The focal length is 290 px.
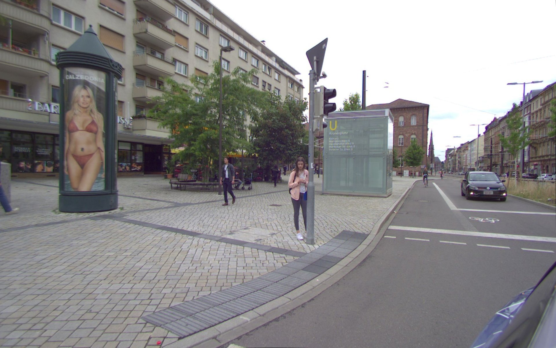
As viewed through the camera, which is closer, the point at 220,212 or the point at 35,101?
the point at 220,212

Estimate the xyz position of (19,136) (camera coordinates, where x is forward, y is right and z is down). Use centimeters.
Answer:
(2123, -1882, -244)

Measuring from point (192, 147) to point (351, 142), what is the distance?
851 centimetres

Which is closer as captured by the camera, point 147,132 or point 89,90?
point 89,90

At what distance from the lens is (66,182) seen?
8.20 metres

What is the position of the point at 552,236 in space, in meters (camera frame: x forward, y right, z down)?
(6.45, 6.25, 1.42)

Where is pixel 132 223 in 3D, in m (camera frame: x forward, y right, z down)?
(7.13, -3.52, 1.25)

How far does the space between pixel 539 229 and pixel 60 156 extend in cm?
1297

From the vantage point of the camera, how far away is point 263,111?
22624 millimetres

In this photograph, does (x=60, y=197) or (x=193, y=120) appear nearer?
(x=60, y=197)

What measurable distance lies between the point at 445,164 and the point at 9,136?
264 ft

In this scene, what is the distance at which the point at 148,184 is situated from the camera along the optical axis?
730 inches

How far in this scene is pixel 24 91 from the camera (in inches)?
802

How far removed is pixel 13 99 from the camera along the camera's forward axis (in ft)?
57.7

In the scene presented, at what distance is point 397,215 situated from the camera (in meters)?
9.72

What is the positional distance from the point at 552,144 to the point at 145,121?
76.8 meters

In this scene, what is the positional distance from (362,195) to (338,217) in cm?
706

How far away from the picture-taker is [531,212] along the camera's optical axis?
10166 mm

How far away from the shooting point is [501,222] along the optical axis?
8204 millimetres

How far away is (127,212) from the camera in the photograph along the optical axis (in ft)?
28.0

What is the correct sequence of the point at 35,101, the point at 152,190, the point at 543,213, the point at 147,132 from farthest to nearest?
1. the point at 147,132
2. the point at 35,101
3. the point at 152,190
4. the point at 543,213

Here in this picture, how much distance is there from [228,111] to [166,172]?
16112 millimetres

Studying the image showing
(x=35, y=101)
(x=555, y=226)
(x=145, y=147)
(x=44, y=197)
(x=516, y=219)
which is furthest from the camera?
(x=145, y=147)
